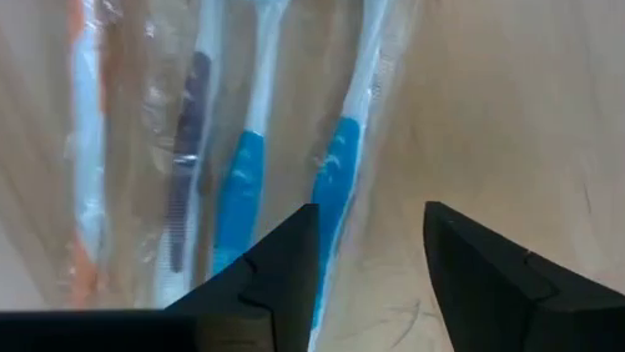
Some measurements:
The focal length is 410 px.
**Question:** How much distance separates the camera from the spot at pixel (x=282, y=135)?
**Answer:** 117 millimeters.

**Question:** How much distance separates the camera from the spot at pixel (x=139, y=296)?
**Answer:** 131 millimeters.

**Question:** How much distance separates the camera from the spot at pixel (x=31, y=31)?
**Answer:** 121 millimeters.

**Question:** How much distance separates the camera from the spot at pixel (x=417, y=180)?
**Answer:** 115 millimeters.

